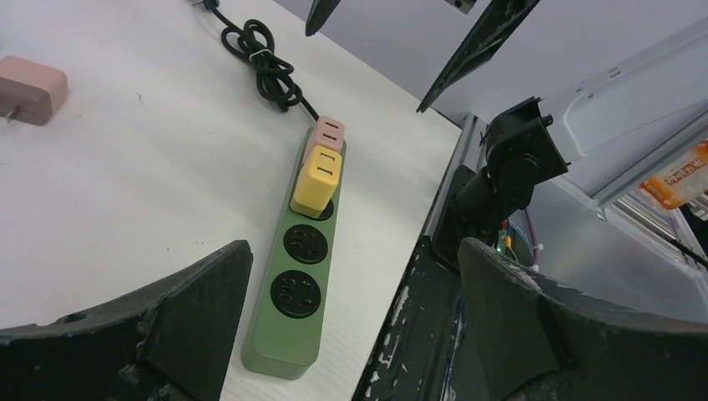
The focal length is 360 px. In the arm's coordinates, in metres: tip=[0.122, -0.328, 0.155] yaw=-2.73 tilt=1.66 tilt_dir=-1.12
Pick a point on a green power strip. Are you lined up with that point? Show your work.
Green power strip: pixel (281, 346)
Where the gripper would land, going straight down: (277, 353)
Error right in the picture ≈ 0.002 m
Error up in the picture ≈ 0.005 m
Picture right, in the arm's axes = (cos(yaw), sin(yaw)) = (cos(-2.73), sin(-2.73)) = (-0.916, -0.400)
Picture up, in the arm's axes = (-sin(yaw), cos(yaw)) = (0.400, -0.916)
Move = error right * picture right + error up * picture up = 0.002 * (-0.916, -0.400) + 0.005 * (0.400, -0.916) = (0.000, -0.005) m
Goal = tip + move = (0.122, -0.328) + (0.000, -0.005) = (0.122, -0.333) m
Distance to move = sqrt(0.000^2 + (-0.005)^2) = 0.005 m
Lined up (within 0.02 m)? 0.005 < 0.02, so yes
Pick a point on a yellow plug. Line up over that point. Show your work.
Yellow plug: pixel (318, 179)
Where the gripper would land, going straight down: (277, 353)
Error right in the picture ≈ 0.000 m
Error up in the picture ≈ 0.112 m
Picture right, in the arm's axes = (cos(yaw), sin(yaw)) = (cos(-2.73), sin(-2.73)) = (-0.916, -0.400)
Picture up, in the arm's axes = (-sin(yaw), cos(yaw)) = (0.400, -0.916)
Move = error right * picture right + error up * picture up = 0.000 * (-0.916, -0.400) + 0.112 * (0.400, -0.916) = (0.045, -0.103) m
Goal = tip + move = (0.122, -0.328) + (0.045, -0.103) = (0.167, -0.431) m
Distance to move = sqrt(0.045^2 + (-0.103)^2) = 0.112 m
Lined up to begin with (within 0.02 m)? 0.112 >= 0.02, so no
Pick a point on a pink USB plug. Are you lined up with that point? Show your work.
Pink USB plug: pixel (32, 83)
Where the gripper would land, going straight down: (277, 353)
Error right in the picture ≈ -0.219 m
Error up in the picture ≈ 0.165 m
Picture right, in the arm's axes = (cos(yaw), sin(yaw)) = (cos(-2.73), sin(-2.73)) = (-0.916, -0.400)
Picture up, in the arm's axes = (-sin(yaw), cos(yaw)) = (0.400, -0.916)
Move = error right * picture right + error up * picture up = -0.219 * (-0.916, -0.400) + 0.165 * (0.400, -0.916) = (0.267, -0.064) m
Goal = tip + move = (0.122, -0.328) + (0.267, -0.064) = (0.389, -0.392) m
Distance to move = sqrt(0.267^2 + (-0.064)^2) = 0.275 m
Lined up (within 0.02 m)? 0.275 >= 0.02, so no
